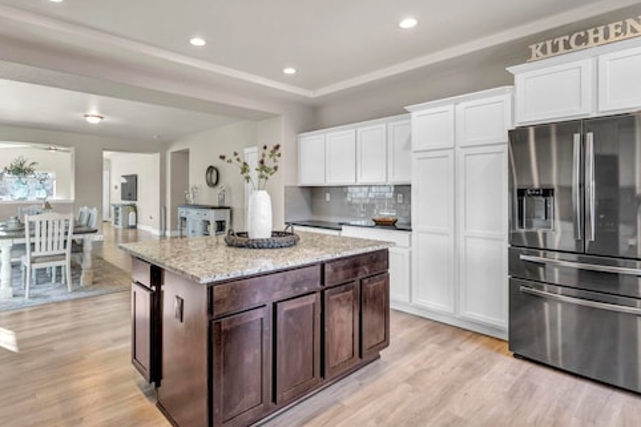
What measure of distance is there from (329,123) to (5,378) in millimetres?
4511

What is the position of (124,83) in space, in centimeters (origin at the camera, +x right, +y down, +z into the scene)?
(-201, -134, 344)

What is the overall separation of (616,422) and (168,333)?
8.41 feet

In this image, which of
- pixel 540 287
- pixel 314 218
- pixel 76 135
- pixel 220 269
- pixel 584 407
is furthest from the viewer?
pixel 76 135

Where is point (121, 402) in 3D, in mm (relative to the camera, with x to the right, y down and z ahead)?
(-1221, 1147, 2170)

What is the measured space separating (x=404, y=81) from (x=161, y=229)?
305 inches

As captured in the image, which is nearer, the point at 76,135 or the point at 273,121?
the point at 273,121

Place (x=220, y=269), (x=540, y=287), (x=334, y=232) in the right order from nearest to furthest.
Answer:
(x=220, y=269) → (x=540, y=287) → (x=334, y=232)

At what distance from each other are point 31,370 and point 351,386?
225cm

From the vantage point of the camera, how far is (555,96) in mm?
2876

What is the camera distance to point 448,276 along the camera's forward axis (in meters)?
3.64

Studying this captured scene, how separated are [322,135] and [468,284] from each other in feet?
8.59

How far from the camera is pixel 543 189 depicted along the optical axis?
2856 millimetres

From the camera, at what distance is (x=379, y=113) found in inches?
188

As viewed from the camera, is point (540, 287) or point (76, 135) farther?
point (76, 135)

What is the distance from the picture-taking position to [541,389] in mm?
2640

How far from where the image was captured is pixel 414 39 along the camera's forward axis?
332cm

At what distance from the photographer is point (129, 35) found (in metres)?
2.90

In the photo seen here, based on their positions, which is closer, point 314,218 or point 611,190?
point 611,190

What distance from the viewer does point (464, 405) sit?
240cm

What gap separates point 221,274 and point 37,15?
2596mm

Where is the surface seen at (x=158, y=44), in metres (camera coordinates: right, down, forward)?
(-1.50, -1.57, 3.13)

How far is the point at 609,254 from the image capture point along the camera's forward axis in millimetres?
2621
